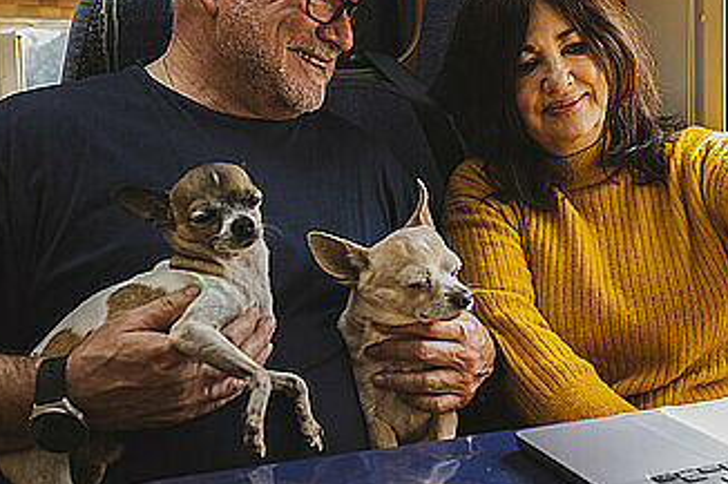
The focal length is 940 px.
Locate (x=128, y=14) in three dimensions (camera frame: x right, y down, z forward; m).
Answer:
(-0.35, -0.34, 1.40)

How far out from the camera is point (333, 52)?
1.26 m

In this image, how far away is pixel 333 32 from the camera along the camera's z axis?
1253 mm

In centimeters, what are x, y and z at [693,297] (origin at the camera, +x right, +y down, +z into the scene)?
(46, 8, 131)

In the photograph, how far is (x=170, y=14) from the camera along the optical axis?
4.57 feet

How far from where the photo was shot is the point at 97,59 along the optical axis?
1414 mm

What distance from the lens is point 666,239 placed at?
134cm

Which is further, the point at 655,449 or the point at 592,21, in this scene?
the point at 592,21

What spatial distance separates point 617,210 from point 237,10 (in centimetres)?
61

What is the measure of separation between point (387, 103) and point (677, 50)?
0.68 m

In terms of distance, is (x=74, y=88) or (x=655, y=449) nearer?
(x=655, y=449)

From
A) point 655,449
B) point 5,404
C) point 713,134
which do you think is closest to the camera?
point 655,449

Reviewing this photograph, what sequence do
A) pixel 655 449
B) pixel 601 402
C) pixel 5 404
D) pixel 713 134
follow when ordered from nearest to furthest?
1. pixel 655 449
2. pixel 5 404
3. pixel 601 402
4. pixel 713 134

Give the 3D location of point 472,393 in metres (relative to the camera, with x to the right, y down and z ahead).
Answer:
(0.13, 0.18, 1.16)

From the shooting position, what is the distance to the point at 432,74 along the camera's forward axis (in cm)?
174

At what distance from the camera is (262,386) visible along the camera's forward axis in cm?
104

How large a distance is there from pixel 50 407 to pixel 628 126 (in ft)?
2.96

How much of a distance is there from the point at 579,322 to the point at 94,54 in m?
0.81

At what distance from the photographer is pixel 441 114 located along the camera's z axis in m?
1.55

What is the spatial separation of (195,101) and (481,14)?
1.62ft

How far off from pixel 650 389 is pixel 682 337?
85mm

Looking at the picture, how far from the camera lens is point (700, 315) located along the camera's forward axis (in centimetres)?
131

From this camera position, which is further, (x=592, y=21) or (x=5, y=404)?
(x=592, y=21)
